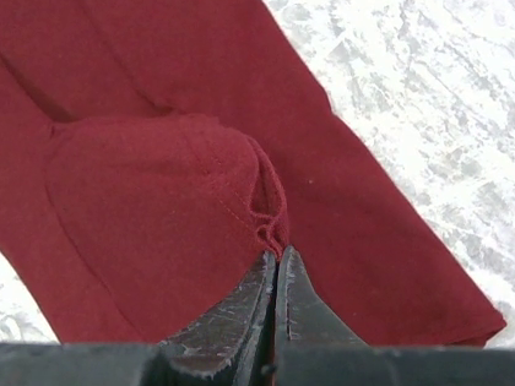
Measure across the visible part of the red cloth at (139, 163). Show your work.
Actual span ≈ 24.3 cm
Edges: (10, 259), (292, 51)
Span in the image = √((292 − 10)² + (259 − 51)²) = 350 px
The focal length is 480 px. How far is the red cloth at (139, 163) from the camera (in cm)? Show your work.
Distance from the camera = focal length × actual span / span in the image = 480 × 24.3 / 350 = 33.3 cm
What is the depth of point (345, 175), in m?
0.343
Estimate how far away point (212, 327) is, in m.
0.087
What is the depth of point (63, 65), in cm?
34.0
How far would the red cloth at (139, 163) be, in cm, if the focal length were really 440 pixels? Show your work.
Distance from the camera = focal length × actual span / span in the image = 440 × 24.3 / 350 = 30.5 cm
